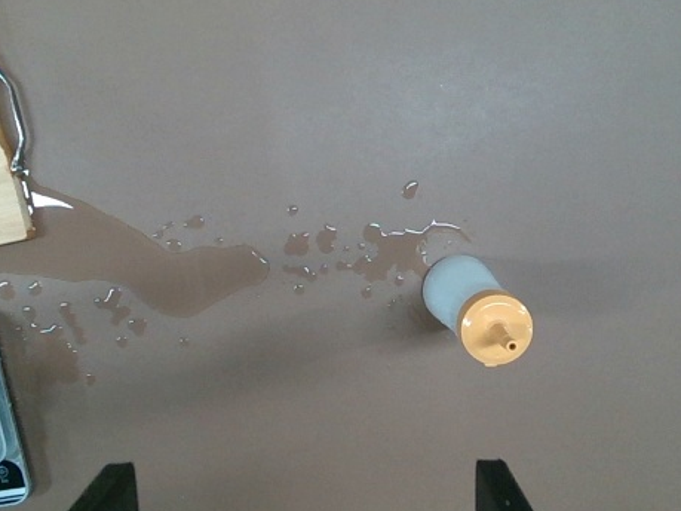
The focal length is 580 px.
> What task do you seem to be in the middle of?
It looks like a task of cleaning up liquid spilled on a surface.
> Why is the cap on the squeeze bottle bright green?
The cap isn't green; it is a yellow-orange colour.
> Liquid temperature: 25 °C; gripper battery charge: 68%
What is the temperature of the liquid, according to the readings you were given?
25 °C
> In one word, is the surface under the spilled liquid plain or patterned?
Plain
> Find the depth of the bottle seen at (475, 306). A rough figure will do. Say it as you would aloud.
forty-two centimetres
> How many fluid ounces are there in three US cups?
Three US cups make 24 US fluid ounces.
